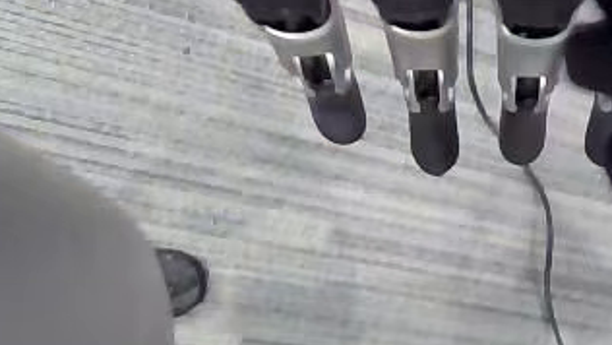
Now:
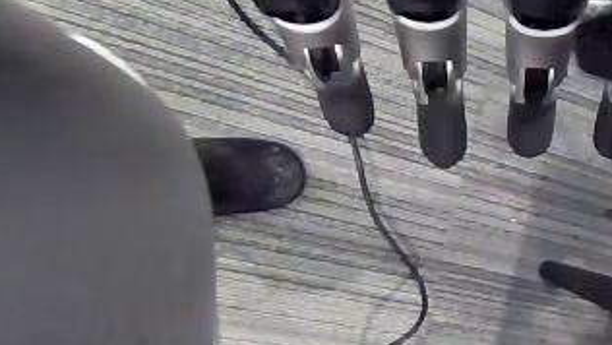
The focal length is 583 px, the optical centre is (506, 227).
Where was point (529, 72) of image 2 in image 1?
on the gripper
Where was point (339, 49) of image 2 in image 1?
on the gripper
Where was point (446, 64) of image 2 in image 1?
on the gripper
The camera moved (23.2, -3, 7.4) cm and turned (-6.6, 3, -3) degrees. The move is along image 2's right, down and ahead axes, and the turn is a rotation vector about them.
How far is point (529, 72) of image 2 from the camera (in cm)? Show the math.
In image 1: it moves with the camera, so can't triangulate
Depth ≈ 15.5 cm
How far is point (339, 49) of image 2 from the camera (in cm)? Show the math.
In image 1: it moves with the camera, so can't triangulate
Depth ≈ 14.0 cm
